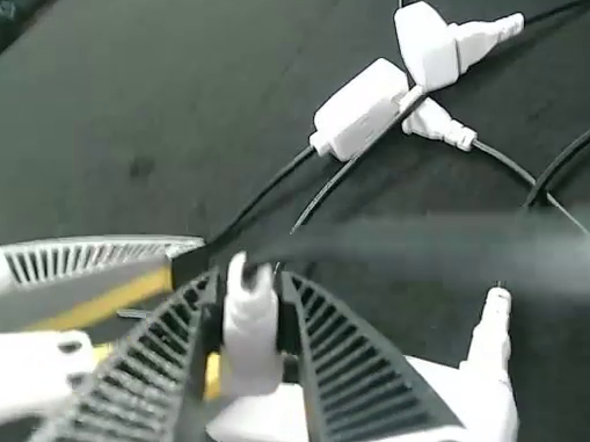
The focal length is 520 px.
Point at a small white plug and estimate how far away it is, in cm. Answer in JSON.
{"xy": [429, 121], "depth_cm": 25.1}
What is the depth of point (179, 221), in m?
0.30
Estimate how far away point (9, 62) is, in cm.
55.1
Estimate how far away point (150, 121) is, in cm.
37.8
